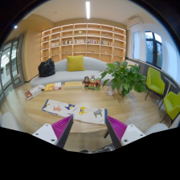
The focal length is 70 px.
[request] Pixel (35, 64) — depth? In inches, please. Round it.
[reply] 82 in
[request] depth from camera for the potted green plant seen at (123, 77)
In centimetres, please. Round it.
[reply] 49 cm
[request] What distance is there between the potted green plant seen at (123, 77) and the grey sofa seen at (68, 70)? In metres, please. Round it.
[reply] 1.30 m
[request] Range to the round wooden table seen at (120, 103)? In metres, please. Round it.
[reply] 0.58 m
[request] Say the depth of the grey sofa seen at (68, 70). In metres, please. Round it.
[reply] 1.51 m
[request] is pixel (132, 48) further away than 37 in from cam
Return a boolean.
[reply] true
